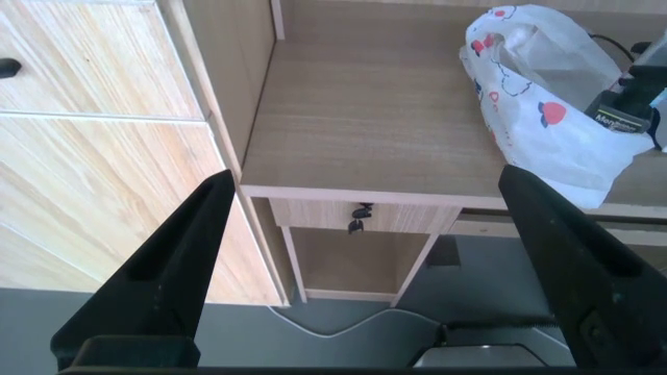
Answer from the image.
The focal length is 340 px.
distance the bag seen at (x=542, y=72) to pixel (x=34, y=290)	1515 mm
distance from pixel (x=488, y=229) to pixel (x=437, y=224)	93 mm
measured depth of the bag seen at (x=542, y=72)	576 mm
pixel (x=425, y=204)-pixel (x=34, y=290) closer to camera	pixel (x=425, y=204)
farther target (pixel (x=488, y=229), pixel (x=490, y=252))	pixel (x=490, y=252)
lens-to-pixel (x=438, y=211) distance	520 mm
